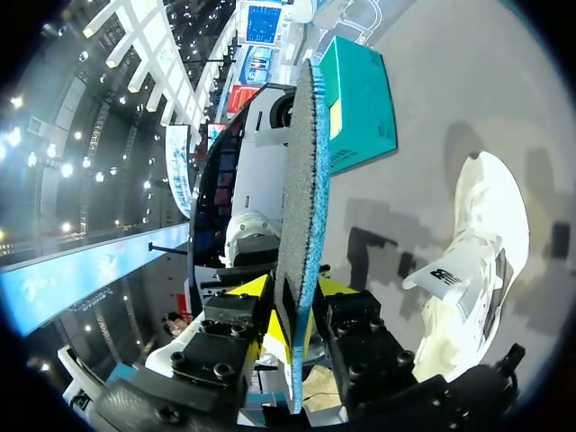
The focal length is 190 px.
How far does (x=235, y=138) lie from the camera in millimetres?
2558

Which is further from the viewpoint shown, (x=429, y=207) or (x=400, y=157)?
(x=400, y=157)

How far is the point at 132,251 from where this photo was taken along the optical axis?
15.045 feet

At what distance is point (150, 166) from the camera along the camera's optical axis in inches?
209.43

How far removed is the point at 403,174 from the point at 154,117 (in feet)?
24.985

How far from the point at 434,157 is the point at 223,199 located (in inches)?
103.64

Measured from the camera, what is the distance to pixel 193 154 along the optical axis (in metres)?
6.052

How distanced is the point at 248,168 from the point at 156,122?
5.680m

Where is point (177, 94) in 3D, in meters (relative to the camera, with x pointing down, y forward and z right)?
(-4.443, 5.523, -4.479)

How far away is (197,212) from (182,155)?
4860 mm

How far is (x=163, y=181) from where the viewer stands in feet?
19.640

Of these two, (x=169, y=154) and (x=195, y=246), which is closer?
(x=195, y=246)

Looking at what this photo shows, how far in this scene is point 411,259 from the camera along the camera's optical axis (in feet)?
0.945

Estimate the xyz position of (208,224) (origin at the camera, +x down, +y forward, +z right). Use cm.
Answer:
(24.2, 250.1, -117.5)

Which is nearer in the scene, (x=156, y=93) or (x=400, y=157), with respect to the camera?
(x=400, y=157)

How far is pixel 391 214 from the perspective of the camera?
363 millimetres

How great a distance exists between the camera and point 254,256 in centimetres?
19.9

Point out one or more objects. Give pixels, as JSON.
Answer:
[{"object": "insole", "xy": [301, 181]}]
